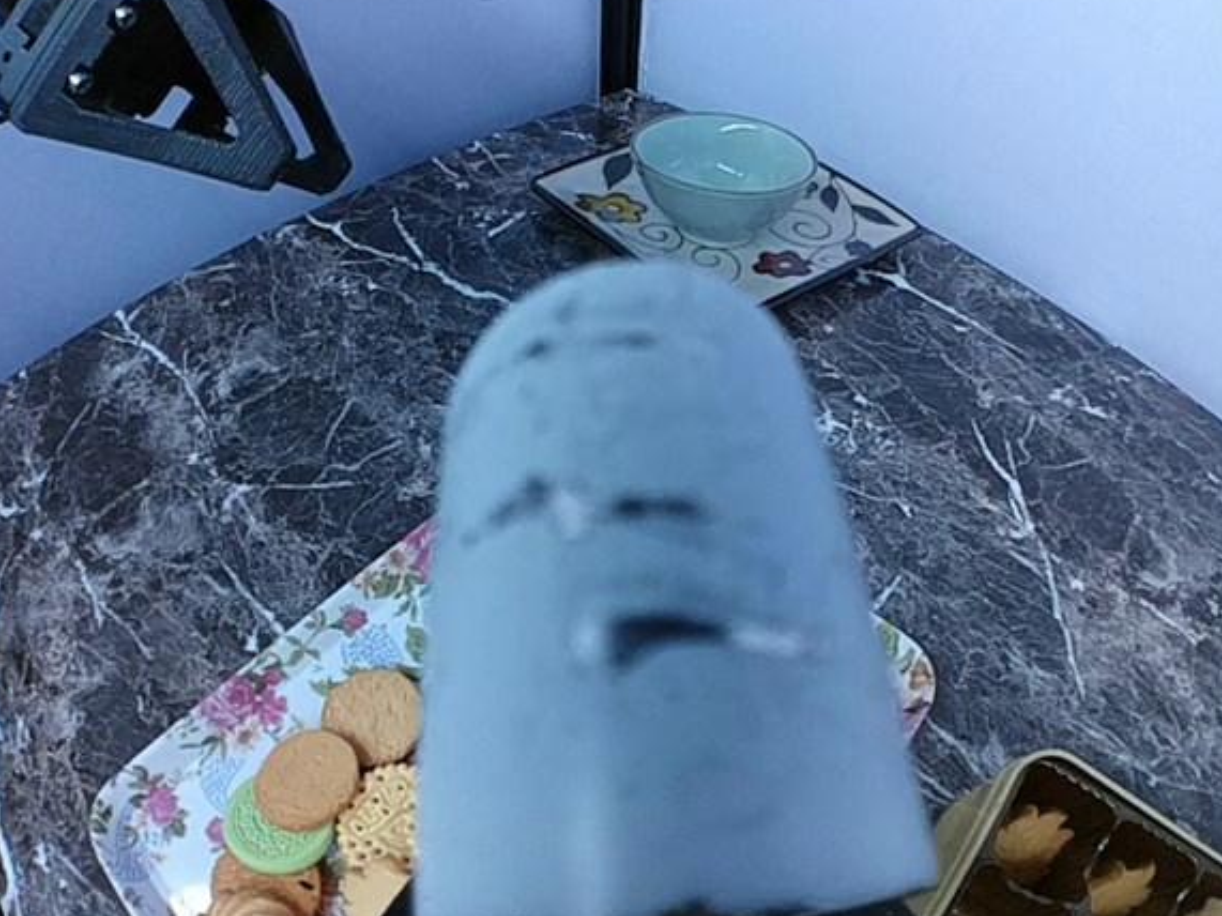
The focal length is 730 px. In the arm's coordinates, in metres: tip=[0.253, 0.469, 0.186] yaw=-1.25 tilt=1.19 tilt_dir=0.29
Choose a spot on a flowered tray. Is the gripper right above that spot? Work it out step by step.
Flowered tray: at (157, 816)
Where the gripper would land: (646, 820)
Gap right in the picture ≈ -0.183 m
Gap up in the picture ≈ 0.017 m
Picture right, in the arm's axes = (cos(yaw), sin(yaw)) = (cos(-1.25), sin(-1.25)) = (0.315, -0.949)
Picture up, in the arm's axes = (-sin(yaw), cos(yaw)) = (0.949, 0.315)
Move = gap right × picture right + gap up × picture up = -0.183 × (0.315, -0.949) + 0.017 × (0.949, 0.315) = (-0.042, 0.179) m
Goal = tip + move = (0.253, 0.469) + (-0.042, 0.179) = (0.211, 0.648) m
Length of the move = √((-0.042)² + 0.179²) = 0.184 m
Lined up (within 0.02 m)? 0.184 ≥ 0.02, so no
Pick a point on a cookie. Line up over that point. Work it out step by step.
Cookie: at (375, 705)
Where the gripper would land: (646, 820)
Gap right in the picture ≈ -0.094 m
Gap up in the picture ≈ 0.076 m
Picture right, in the arm's axes = (cos(yaw), sin(yaw)) = (cos(-1.25), sin(-1.25)) = (0.315, -0.949)
Picture up, in the arm's axes = (-sin(yaw), cos(yaw)) = (0.949, 0.315)
Move = gap right × picture right + gap up × picture up = -0.094 × (0.315, -0.949) + 0.076 × (0.949, 0.315) = (0.043, 0.113) m
Goal = tip + move = (0.253, 0.469) + (0.043, 0.113) = (0.296, 0.582) m
Length of the move = √(0.043² + 0.113²) = 0.121 m
Lined up before the move (within 0.02 m)? 0.121 ≥ 0.02, so no
